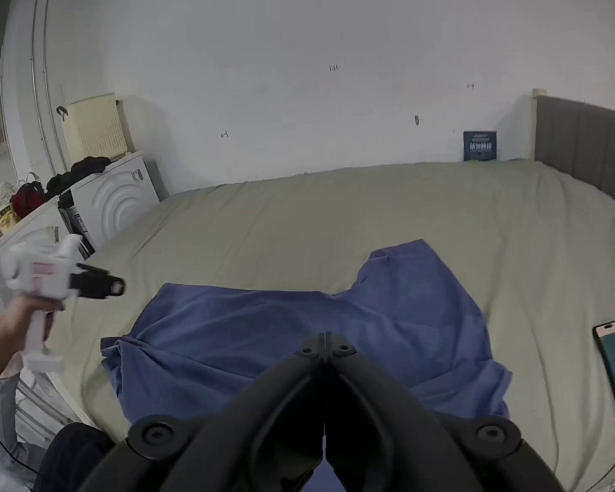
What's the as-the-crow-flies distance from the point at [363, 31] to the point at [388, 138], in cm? 51.2 cm
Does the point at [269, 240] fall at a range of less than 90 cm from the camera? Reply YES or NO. YES
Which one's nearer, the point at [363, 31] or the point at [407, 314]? The point at [407, 314]
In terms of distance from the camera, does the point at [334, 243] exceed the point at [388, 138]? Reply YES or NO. NO
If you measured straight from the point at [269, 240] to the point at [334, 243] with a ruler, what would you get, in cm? 17.6 cm
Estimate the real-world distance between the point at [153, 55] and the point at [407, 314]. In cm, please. 179.6 cm
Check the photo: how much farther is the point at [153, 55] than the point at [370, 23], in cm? 26.2 cm
